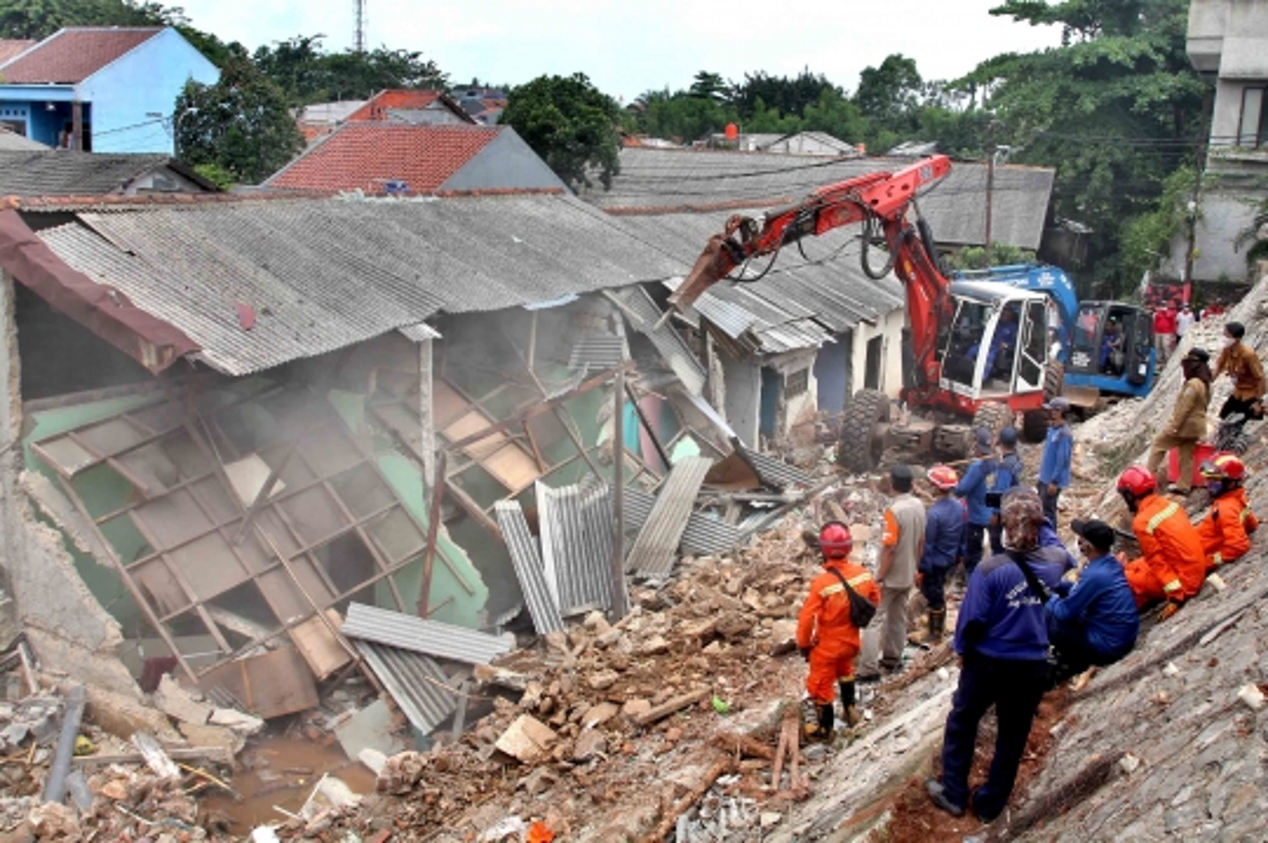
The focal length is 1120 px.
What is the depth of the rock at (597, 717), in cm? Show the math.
Endpoints: (580, 725), (619, 706)
True size ≈ 31.8 cm
Size in pixels = √((619 - 580)² + (725 - 706)²) = 43 px
Depth = focal length × true size / size in pixels = 1120 × 31.8 / 43 = 828.3 cm
